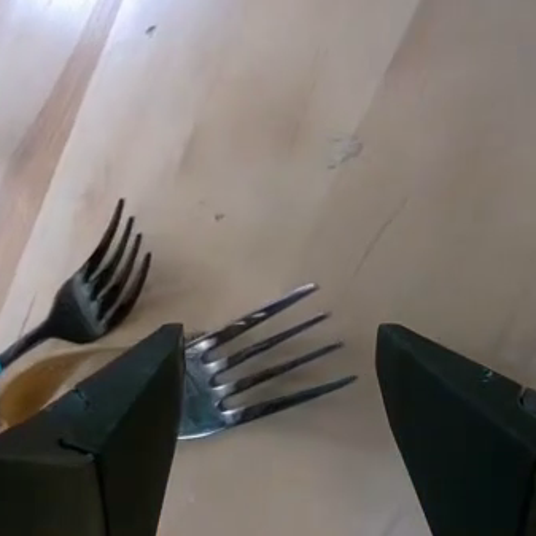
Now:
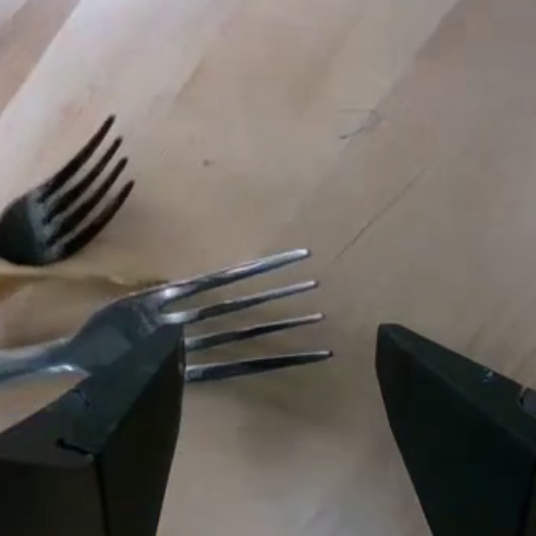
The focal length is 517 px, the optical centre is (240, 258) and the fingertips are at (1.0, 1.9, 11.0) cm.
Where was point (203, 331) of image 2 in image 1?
[239, 375]
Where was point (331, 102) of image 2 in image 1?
[314, 137]
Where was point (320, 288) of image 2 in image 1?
[335, 315]
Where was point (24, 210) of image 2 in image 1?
[71, 293]
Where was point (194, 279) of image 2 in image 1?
[224, 327]
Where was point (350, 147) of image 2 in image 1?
[340, 175]
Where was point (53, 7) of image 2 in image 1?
[63, 108]
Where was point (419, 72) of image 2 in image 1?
[390, 88]
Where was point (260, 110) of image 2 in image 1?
[253, 159]
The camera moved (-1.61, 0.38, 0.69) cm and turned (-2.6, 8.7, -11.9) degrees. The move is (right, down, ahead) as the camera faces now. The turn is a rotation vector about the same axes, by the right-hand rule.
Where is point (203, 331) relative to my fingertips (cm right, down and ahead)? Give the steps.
Same point in image 1: (239, 375)
Lens distortion: small
Corrected for the turn = (239, 375) rotated by (2.6, -8.7, 11.9) degrees = (139, 341)
Parallax in x = 139 - 203 = -64 px
Pixels from centre = 139 - 240 = -101 px
Depth = (focal length × move right - pixels from centre × move ahead) / parallax = (517 × (-1.61) - (-101) × 0.69) / (-64) = (-832.37 - (-69.69)) / (-64) = -762.68 / (-64) = 11.9 cm
Right of the camera = (x - centre x) × depth / focal length = (203 - 240) × 11.9 / 517 = -0.9 cm
Down from the camera = (y - centre y) × depth / focal length = (331 - 258) × 11.9 / 517 = 1.7 cm
Offset = (right, down, depth) - fingertips = (-0.9, 1.7, 11.9) - (1.0, 1.9, 11.0) = (-1.9, -0.2, 0.9) cm
Between the fingers? maybe
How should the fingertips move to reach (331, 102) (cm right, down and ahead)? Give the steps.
Same point in image 1: (314, 137)
Lens distortion: small
Corrected for the turn = (314, 137) rotated by (2.6, -8.7, 11.9) degrees = (262, 124)
Parallax in x = 262 - 331 = -69 px
Pixels from centre = 262 - 240 = 22 px
Depth = (focal length × move right - pixels from centre × move ahead) / parallax = (517 × (-1.61) - 22 × 0.69) / (-69) = (-832.37 - 15.18) / (-69) = -847.55 / (-69) = 12.3 cm
Right of the camera = (x - centre x) × depth / focal length = (331 - 240) × 12.3 / 517 = 2.2 cm
Down from the camera = (y - centre y) × depth / focal length = (102 - 258) × 12.3 / 517 = -3.7 cm
Offset = (right, down, depth) - fingertips = (2.2, -3.7, 12.3) - (1.0, 1.9, 11.0) = (1.2, -5.6, 1.3) cm
Between the fingers? no
